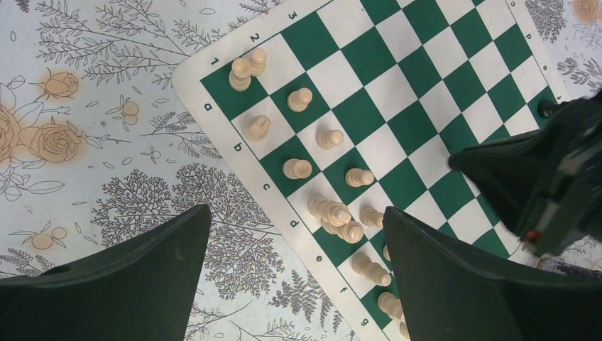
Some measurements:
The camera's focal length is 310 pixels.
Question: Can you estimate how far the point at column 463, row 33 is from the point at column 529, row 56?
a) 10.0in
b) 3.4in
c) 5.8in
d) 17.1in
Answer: b

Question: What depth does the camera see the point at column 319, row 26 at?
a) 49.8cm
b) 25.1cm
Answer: b

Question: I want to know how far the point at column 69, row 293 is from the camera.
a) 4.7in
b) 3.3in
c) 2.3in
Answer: c

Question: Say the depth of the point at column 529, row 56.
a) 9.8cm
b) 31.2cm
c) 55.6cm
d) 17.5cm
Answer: b

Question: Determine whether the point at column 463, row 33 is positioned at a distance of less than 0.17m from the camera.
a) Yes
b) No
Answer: b

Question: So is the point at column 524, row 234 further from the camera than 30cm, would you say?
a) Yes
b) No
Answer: b

